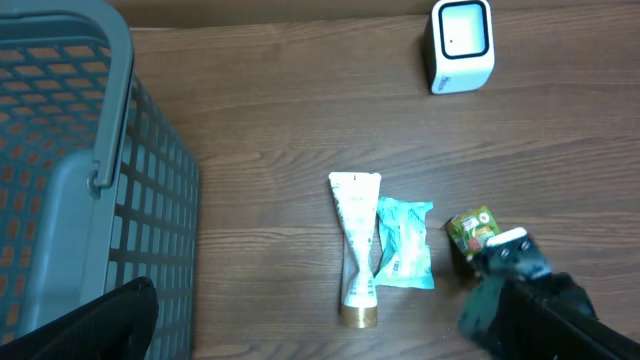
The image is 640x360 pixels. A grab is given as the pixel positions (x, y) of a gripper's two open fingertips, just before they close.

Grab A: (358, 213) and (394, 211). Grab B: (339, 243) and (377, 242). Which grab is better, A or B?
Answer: B

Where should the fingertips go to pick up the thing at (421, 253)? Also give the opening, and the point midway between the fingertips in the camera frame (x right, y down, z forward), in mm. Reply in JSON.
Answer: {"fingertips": [[342, 249], [376, 246]], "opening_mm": 48, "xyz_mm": [53, 94, 460]}

